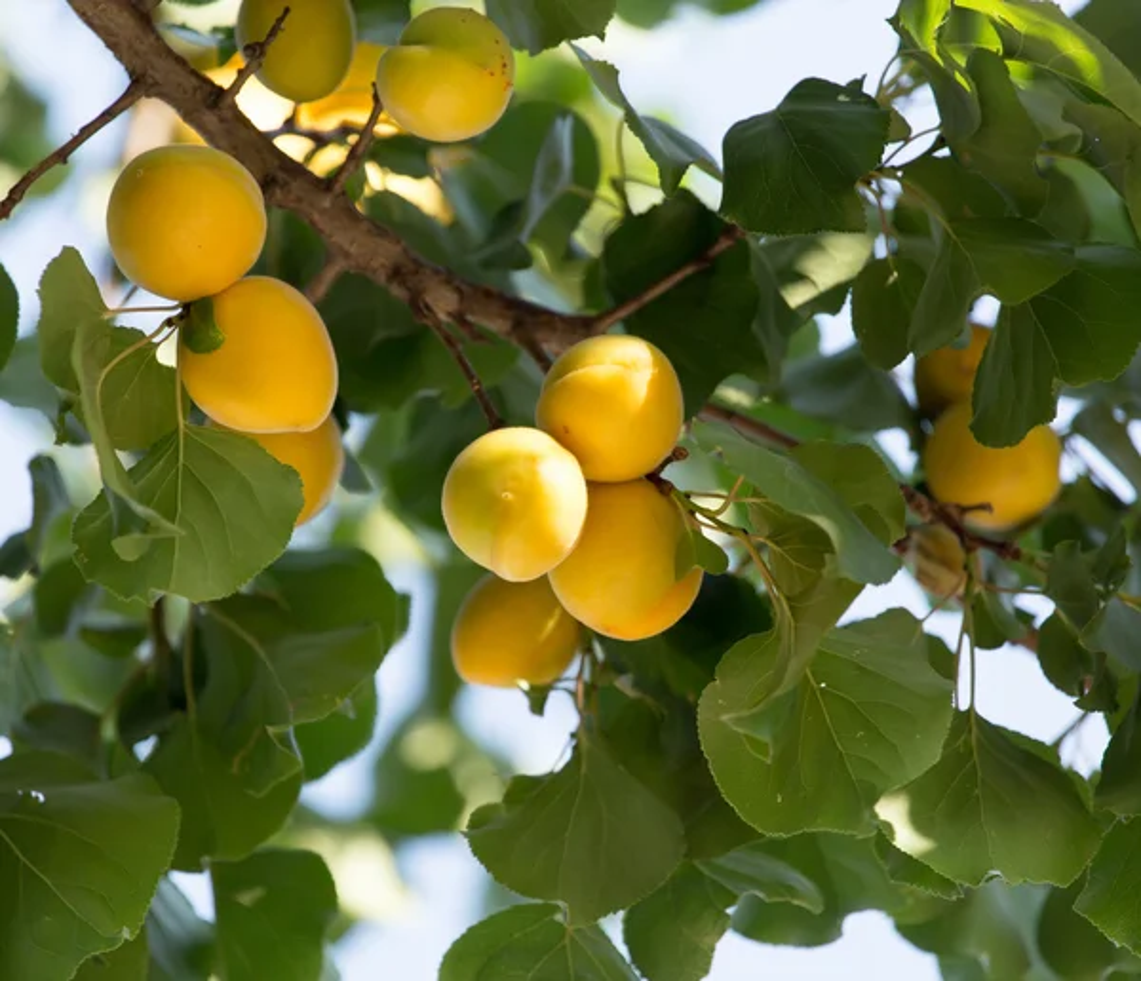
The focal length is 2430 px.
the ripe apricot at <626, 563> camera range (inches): 25.4
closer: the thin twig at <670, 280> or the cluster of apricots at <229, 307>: cluster of apricots
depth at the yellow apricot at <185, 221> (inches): 24.9
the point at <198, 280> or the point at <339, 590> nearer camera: point at <198, 280>
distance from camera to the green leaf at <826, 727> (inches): 26.7
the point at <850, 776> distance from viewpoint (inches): 26.6
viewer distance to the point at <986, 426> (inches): 28.4
